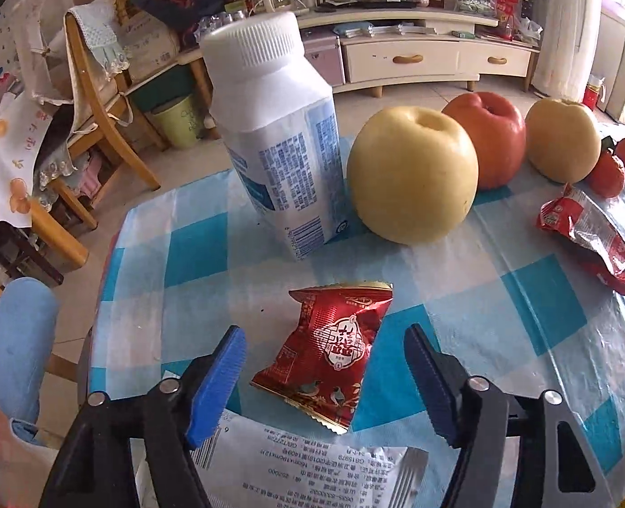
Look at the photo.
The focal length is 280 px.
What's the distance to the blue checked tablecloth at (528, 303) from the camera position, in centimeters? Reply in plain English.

The distance between the lens and the blue checked tablecloth at (528, 303) is 12.7 cm.

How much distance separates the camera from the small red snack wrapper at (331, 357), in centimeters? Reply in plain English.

The small red snack wrapper at (331, 357) lies at roughly 11.5 cm from the camera.

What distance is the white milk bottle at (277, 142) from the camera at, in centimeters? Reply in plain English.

The distance between the lens and the white milk bottle at (277, 142) is 10.2 cm.

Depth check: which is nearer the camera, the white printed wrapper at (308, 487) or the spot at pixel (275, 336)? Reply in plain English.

Weighing the white printed wrapper at (308, 487) against the spot at pixel (275, 336) for camera distance, the nearer is the white printed wrapper at (308, 487).

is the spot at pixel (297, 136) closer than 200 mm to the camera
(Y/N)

Y

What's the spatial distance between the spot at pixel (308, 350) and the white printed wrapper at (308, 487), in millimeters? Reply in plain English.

The distance of the spot at pixel (308, 350) from the white printed wrapper at (308, 487) is about 64 mm.

